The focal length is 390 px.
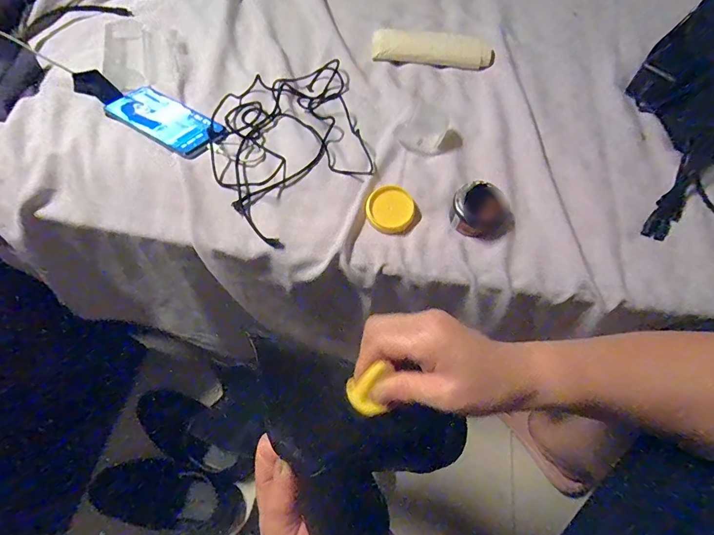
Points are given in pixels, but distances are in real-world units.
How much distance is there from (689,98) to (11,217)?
88.1 cm

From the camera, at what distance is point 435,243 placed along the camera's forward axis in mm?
442

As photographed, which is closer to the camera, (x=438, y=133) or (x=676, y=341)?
(x=676, y=341)

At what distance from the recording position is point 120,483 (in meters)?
0.69

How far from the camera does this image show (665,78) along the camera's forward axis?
0.51 meters

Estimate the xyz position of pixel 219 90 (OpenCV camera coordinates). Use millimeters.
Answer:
(-201, -258, 565)

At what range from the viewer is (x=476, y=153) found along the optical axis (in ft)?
1.59

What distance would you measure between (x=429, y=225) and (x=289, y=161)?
191 mm

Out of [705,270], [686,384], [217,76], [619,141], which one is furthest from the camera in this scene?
[217,76]

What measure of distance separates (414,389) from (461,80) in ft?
1.55

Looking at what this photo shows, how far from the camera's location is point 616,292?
41.5 cm

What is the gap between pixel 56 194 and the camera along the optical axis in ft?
1.55

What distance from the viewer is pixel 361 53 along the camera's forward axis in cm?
60.5

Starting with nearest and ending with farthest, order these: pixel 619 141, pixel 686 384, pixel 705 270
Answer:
1. pixel 686 384
2. pixel 705 270
3. pixel 619 141

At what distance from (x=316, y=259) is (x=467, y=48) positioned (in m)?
0.40

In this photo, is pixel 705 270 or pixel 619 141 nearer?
pixel 705 270

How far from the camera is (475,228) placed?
0.44 meters

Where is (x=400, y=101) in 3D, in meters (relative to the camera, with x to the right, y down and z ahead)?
(0.060, -0.233, 0.541)

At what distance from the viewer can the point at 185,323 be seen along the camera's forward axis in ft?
2.12

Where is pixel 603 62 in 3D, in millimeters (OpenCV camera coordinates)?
(362, -303, 571)

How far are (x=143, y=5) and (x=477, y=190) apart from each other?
676 mm

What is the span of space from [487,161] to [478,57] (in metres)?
0.20

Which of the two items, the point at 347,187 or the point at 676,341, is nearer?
the point at 676,341
